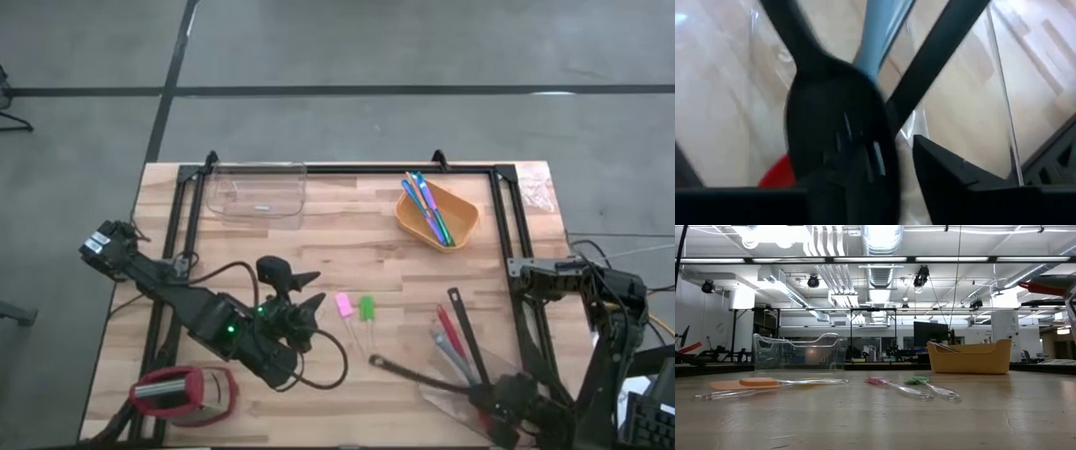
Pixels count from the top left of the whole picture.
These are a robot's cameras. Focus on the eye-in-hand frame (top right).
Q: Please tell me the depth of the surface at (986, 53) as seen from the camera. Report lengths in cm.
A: 20.7 centimeters from the camera.
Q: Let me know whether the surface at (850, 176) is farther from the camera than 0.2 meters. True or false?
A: false
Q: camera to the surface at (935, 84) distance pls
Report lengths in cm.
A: Approximately 19.3 centimeters.
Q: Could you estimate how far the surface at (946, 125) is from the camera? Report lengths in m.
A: It's 0.189 meters away.
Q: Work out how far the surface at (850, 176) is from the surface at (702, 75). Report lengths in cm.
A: Close to 17.1 centimeters.
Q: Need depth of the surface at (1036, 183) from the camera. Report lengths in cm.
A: About 17.1 centimeters.
